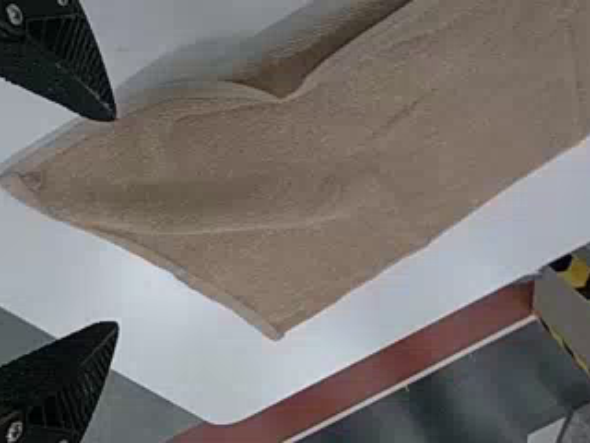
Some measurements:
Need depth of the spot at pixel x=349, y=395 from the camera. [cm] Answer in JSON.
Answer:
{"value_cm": 278.0}
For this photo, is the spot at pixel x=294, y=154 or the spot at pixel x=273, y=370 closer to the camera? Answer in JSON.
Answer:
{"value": "spot at pixel x=294, y=154"}
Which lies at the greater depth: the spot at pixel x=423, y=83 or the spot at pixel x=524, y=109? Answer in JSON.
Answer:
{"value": "spot at pixel x=524, y=109"}
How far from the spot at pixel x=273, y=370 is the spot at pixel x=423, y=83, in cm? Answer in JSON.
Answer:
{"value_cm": 39.0}
